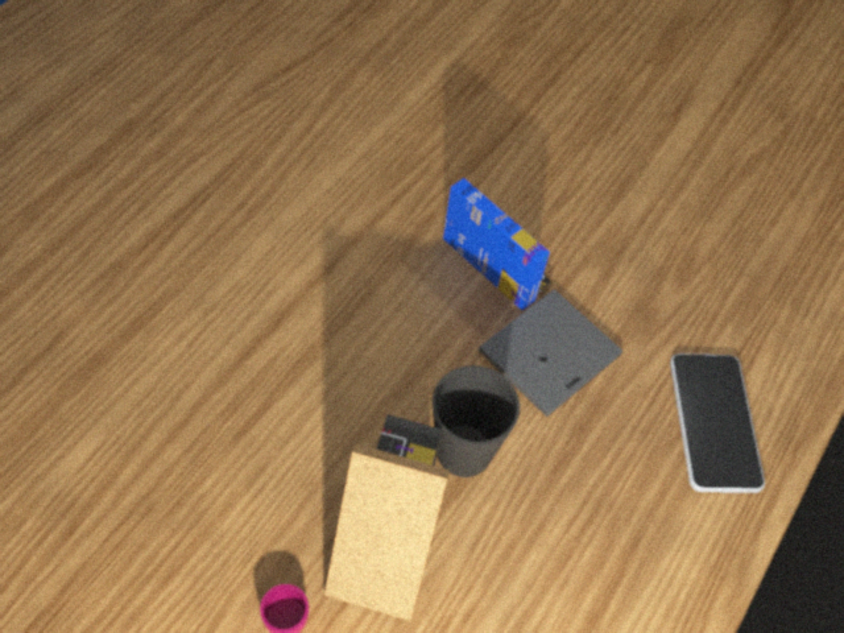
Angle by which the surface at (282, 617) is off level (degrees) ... 0
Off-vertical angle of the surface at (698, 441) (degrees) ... 90
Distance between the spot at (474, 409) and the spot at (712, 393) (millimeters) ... 268
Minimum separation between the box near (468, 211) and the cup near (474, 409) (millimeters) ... 146
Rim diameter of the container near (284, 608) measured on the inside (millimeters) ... 38
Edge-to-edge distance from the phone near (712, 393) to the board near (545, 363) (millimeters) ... 54
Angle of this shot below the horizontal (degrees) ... 58
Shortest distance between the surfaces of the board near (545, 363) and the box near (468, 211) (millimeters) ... 5
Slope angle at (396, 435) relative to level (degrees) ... 0
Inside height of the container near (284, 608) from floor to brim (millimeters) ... 27
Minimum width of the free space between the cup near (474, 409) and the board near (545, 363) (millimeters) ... 63
